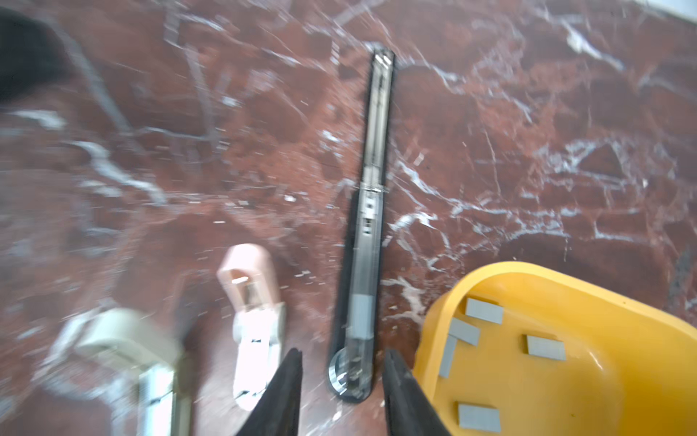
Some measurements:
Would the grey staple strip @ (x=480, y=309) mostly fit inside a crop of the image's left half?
No.
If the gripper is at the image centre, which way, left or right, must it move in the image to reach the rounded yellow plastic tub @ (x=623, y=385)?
Right.
